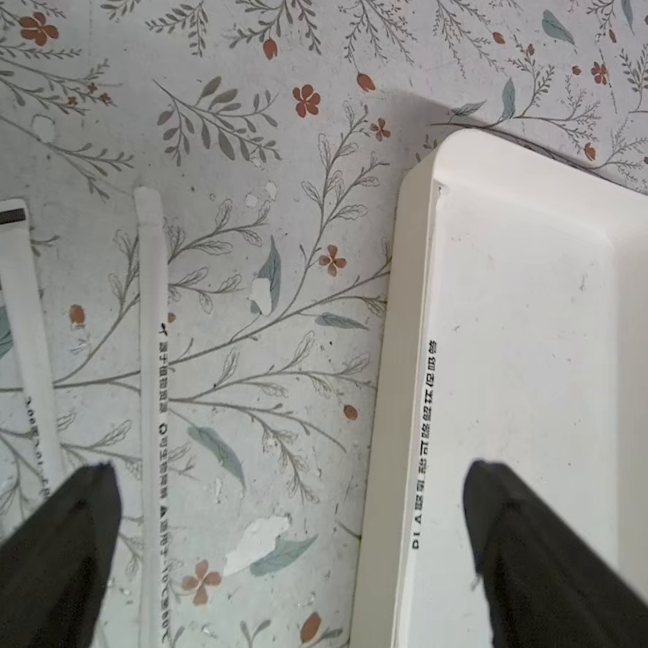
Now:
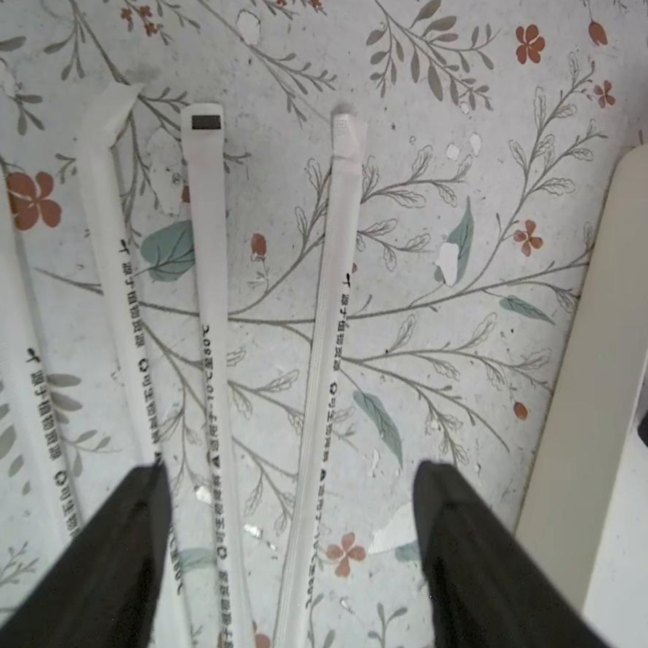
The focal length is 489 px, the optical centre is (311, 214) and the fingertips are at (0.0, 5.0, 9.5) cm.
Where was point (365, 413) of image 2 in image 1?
[202, 446]
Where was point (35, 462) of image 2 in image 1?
out of view
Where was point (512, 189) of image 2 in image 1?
[311, 222]
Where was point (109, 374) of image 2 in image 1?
out of view
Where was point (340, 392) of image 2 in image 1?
[172, 431]
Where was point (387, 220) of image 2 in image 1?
[198, 269]
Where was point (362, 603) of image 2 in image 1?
[224, 626]
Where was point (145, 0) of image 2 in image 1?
out of view
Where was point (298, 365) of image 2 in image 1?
[129, 415]
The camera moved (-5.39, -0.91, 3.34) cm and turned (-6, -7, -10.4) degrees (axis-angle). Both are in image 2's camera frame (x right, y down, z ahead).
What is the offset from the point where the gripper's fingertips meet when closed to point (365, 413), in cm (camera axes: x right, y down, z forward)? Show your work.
In image 1: (202, 446)
Lens distortion: small
Without the rotation = (202, 446) rotated by (6, 7, 10.4) degrees = (233, 365)
Shift in x = 233 - 365 = -132 px
Pixels from centre = 233 - 311 = -78 px
Depth = (focal length * move right - pixels from centre * move ahead) / shift = (489 * (-5.39) - (-78) * 3.34) / (-132) = (-2635.71 - (-260.52)) / (-132) = -2375.19 / (-132) = 18.0 cm
Right of the camera ≈ 2.0 cm
Down from the camera ≈ 6.9 cm
Offset = (right, down, depth) - fingertips = (2.0, 6.9, 18.0) - (0.0, 5.0, 9.5) = (2.0, 1.9, 8.5) cm
Would closing now pinch that exact spot? no
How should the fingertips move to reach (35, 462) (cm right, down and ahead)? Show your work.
In image 1: out of view, so can't triangulate
Estimated depth ≈ 14.8 cm
Right of the camera ≈ -8.3 cm
Down from the camera ≈ 7.1 cm
Offset = (right, down, depth) - fingertips = (-8.3, 7.1, 14.8) - (0.0, 5.0, 9.5) = (-8.3, 2.1, 5.3) cm
Would closing now pinch that exact spot? no
